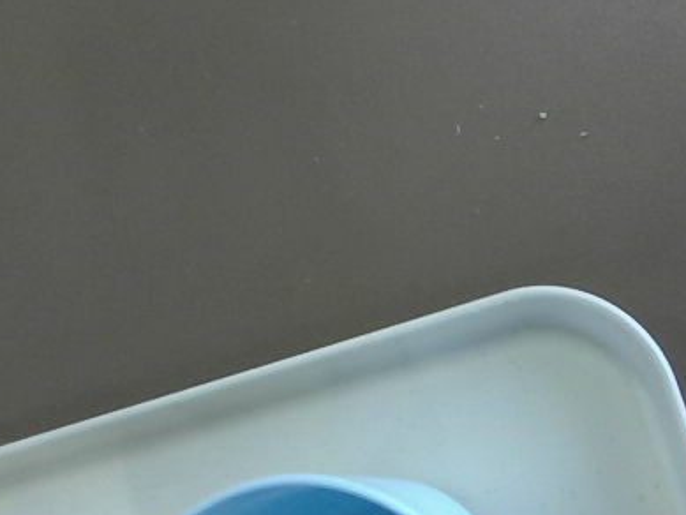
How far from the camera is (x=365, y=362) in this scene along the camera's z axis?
23.4cm

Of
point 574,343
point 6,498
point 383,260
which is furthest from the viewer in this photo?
point 6,498

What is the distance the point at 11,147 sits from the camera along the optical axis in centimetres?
28.3

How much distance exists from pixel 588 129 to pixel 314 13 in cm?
9.4

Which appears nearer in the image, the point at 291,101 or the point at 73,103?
the point at 291,101

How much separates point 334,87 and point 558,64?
6.9 centimetres

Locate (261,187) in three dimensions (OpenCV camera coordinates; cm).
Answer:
(-2.5, -2.2, 25.5)

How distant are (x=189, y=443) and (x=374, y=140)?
10.6 cm

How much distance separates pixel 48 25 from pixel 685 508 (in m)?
0.250

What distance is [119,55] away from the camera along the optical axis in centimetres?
27.7

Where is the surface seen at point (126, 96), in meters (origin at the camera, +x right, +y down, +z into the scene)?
(-0.070, -0.053, 0.274)

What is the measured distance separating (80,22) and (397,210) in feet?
0.426

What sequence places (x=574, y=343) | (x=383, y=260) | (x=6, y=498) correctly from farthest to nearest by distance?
1. (x=6, y=498)
2. (x=383, y=260)
3. (x=574, y=343)

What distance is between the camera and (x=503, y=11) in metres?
0.241

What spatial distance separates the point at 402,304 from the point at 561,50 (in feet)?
0.289

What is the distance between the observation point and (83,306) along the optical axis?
0.266 metres

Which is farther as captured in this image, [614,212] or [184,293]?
[184,293]

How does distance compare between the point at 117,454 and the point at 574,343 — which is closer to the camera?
the point at 574,343

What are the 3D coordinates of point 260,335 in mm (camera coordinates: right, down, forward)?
(-24, 23, 248)

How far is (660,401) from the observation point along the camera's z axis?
207 millimetres

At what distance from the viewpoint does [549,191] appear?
22.9 cm

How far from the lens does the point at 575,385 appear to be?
21.7cm

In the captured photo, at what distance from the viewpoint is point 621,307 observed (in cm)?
21.9
